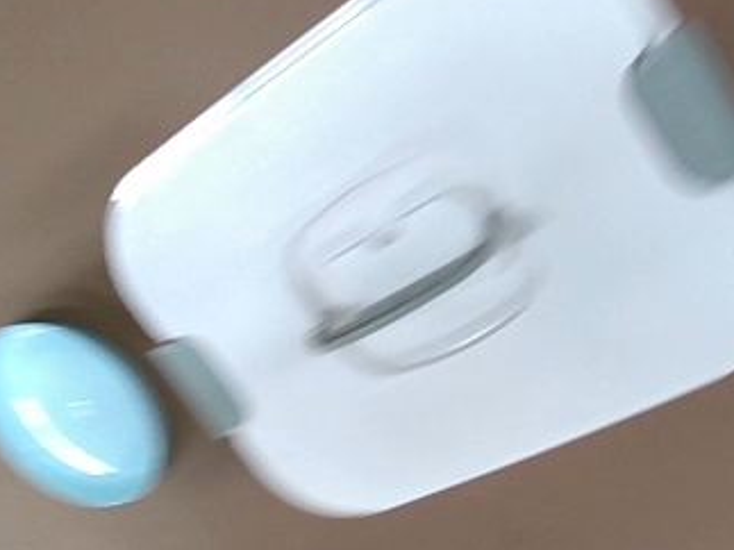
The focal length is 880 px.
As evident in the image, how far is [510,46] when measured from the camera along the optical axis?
1.237 ft

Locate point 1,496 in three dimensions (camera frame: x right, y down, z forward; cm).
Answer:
(-36.6, 22.3, 92.4)

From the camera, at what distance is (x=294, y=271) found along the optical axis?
47.1 centimetres

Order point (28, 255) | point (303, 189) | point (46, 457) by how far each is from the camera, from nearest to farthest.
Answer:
point (303, 189) < point (28, 255) < point (46, 457)

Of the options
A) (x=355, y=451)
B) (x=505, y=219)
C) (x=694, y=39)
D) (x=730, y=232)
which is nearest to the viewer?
(x=694, y=39)

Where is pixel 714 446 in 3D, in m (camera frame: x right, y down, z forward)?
(0.241, 0.119, 0.589)

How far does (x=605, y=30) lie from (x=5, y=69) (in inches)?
19.68

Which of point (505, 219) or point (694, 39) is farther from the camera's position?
point (505, 219)

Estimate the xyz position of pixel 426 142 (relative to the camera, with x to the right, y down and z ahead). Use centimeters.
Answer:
(2.8, -6.2, 41.2)

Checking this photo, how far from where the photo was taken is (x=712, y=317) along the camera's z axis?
0.39 metres

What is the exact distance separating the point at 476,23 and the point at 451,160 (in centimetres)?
6.5

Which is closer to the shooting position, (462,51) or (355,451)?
(462,51)

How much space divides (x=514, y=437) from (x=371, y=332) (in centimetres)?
9.4

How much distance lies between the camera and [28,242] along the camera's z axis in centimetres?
75.7

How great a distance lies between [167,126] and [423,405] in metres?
0.31

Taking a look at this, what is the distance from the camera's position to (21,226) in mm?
753

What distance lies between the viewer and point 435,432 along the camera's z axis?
480 millimetres

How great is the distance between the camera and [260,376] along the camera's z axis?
0.51 meters

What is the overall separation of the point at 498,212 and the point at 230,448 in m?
0.44

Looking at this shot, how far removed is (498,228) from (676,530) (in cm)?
34.3

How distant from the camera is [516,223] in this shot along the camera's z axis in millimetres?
410

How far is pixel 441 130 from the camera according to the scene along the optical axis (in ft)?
1.33

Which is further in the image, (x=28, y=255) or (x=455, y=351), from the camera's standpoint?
(x=28, y=255)
